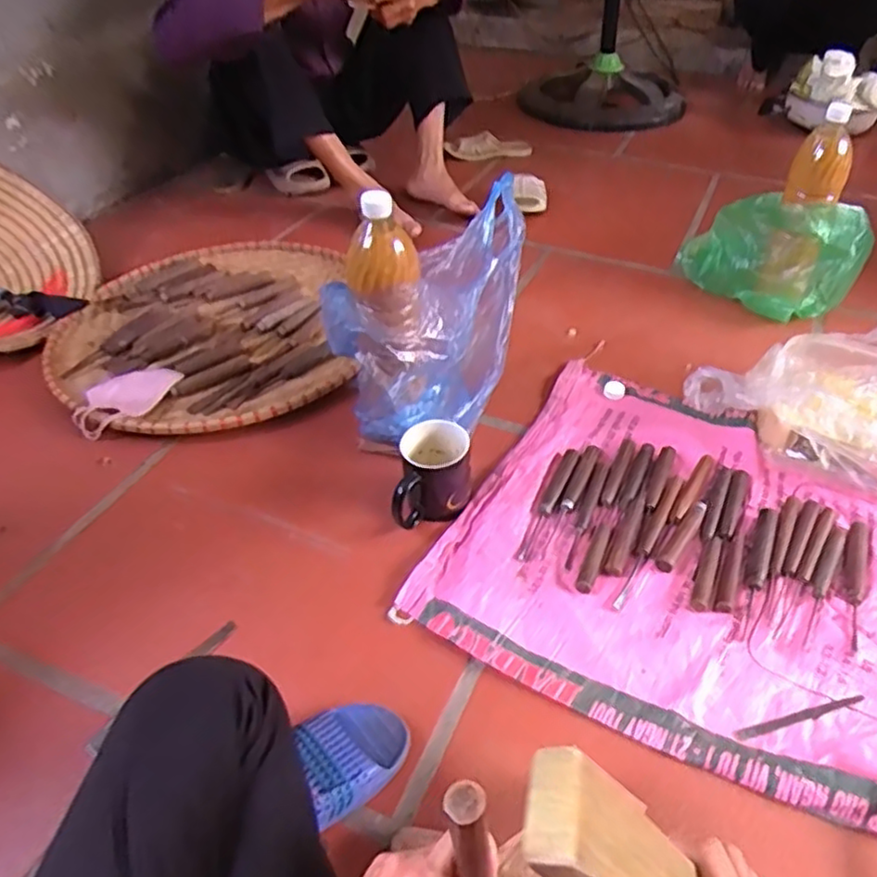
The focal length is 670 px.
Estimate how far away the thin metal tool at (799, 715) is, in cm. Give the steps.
Edge pixels: (734, 737), (864, 697)
Actual size across the view ~ 13.2 cm
Apparent size = sqrt((864 - 734)**2 + (737 - 697)**2) = 136 px
Depth = focal length * actual size / apparent size = 670 * 13.2 / 136 = 65.0 cm
